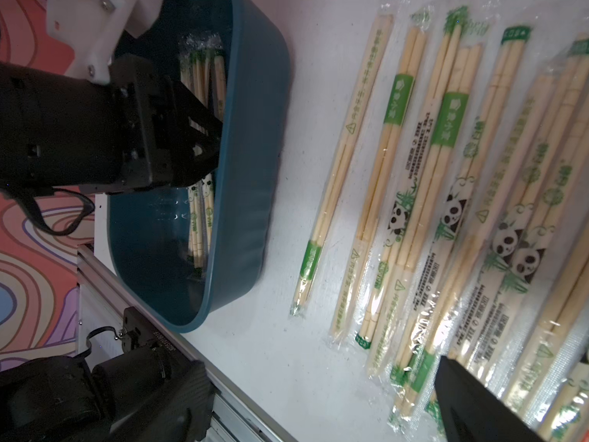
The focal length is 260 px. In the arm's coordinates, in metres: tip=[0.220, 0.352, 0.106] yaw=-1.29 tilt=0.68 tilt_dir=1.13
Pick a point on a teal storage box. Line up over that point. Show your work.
Teal storage box: pixel (148, 218)
Spot straight below the gripper: (400, 304)
Error right in the image ~ -0.263 m
Error up in the image ~ 0.051 m
Image right, in the arm's axes = (cos(yaw), sin(yaw)) = (cos(-1.29), sin(-1.29)) = (0.277, -0.961)
Image up, in the arm's axes = (-sin(yaw), cos(yaw)) = (0.961, 0.277)
Move = error right * image right + error up * image up = -0.263 * (0.277, -0.961) + 0.051 * (0.961, 0.277) = (-0.024, 0.267) m
Goal = tip + move = (0.220, 0.352) + (-0.024, 0.267) = (0.196, 0.619) m
Distance to move = sqrt((-0.024)**2 + 0.267**2) = 0.268 m
Lined up before the move (within 0.02 m)? 0.268 >= 0.02, so no
